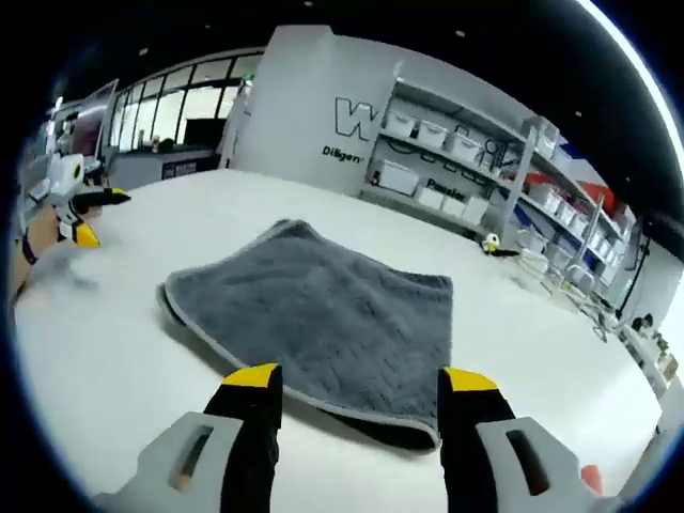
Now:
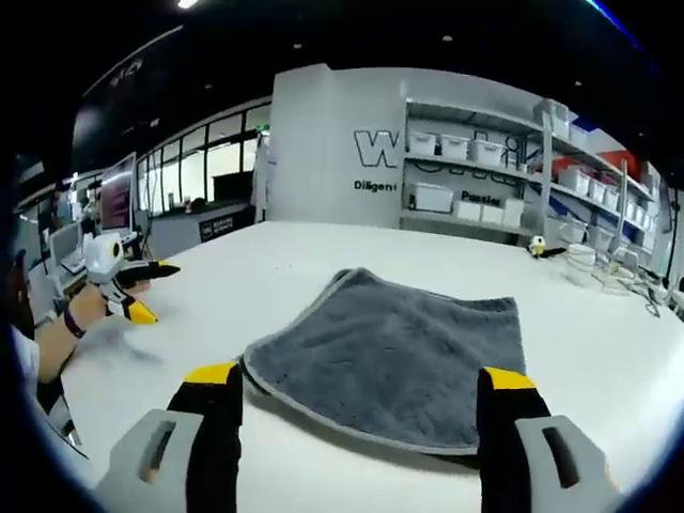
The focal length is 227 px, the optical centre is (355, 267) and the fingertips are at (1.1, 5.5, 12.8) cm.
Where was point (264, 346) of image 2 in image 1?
[188, 277]
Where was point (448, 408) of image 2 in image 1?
[357, 369]
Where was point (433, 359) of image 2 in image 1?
[351, 318]
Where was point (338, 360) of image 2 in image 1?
[254, 301]
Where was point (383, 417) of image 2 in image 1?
[286, 364]
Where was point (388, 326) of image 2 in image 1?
[313, 278]
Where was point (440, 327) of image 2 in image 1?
[365, 289]
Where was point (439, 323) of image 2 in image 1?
[365, 284]
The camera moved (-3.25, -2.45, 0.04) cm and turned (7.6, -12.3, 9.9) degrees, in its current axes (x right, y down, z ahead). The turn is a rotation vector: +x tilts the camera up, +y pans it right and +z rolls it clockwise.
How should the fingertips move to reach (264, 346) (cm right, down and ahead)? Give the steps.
Match in image 1: (188, 277)
Lens distortion: too large to triangulate
Depth by eye ≈ 26.0 cm
Right of the camera ≈ -11.6 cm
Down from the camera ≈ 10.1 cm
Offset = (right, down, depth) - fingertips = (-11.6, 10.1, 26.0) - (1.1, 5.5, 12.8) = (-12.7, 4.6, 13.2) cm
If I closed now, would that point be between the fingertips? no
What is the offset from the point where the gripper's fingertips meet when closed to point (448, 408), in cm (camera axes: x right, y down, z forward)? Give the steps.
Match in image 1: (357, 369)
Lens distortion: too large to triangulate
Depth by eye ≈ 19.5 cm
Right of the camera ≈ 10.0 cm
Down from the camera ≈ 15.3 cm
Offset = (right, down, depth) - fingertips = (10.0, 15.3, 19.5) - (1.1, 5.5, 12.8) = (8.9, 9.8, 6.7) cm
If I closed now, would that point be between the fingertips? no
